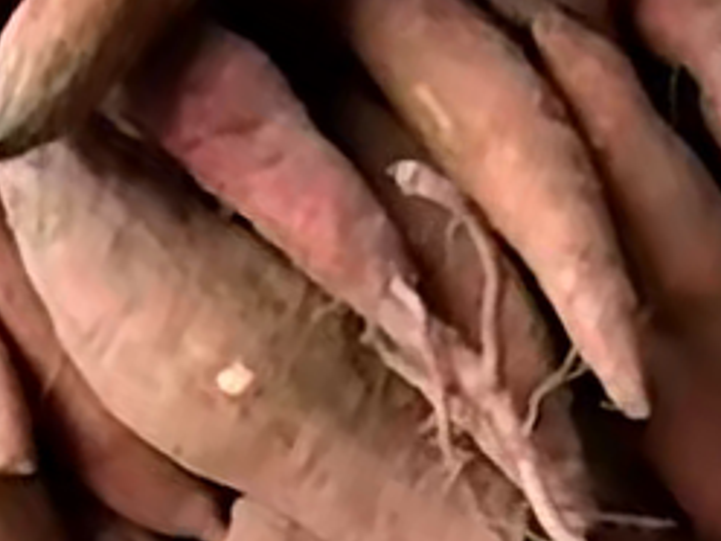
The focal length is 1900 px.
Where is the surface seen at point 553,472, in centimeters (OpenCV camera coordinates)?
(3.9, 4.1, 38.7)

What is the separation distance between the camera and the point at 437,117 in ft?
1.40

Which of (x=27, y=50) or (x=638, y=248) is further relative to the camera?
(x=638, y=248)

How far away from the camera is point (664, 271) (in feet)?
1.44

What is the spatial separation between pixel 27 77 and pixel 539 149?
0.375ft

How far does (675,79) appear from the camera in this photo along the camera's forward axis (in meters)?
0.46

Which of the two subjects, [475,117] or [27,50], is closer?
[27,50]

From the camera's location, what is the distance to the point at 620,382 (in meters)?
0.40

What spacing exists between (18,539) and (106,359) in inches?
2.13

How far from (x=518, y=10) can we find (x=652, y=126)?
0.04 metres

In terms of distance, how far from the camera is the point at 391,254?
15.51 inches

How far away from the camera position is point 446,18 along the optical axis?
17.22 inches

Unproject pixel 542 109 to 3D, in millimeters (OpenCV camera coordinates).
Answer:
(40, -36, 424)

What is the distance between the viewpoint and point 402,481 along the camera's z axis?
1.333 feet

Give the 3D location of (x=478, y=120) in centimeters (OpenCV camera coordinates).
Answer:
(2.6, -3.3, 42.3)

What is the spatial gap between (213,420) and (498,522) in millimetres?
63

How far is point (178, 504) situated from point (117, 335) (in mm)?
57

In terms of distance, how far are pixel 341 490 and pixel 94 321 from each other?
6.4cm

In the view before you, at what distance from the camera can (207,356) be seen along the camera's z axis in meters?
0.40

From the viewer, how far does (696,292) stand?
0.44m
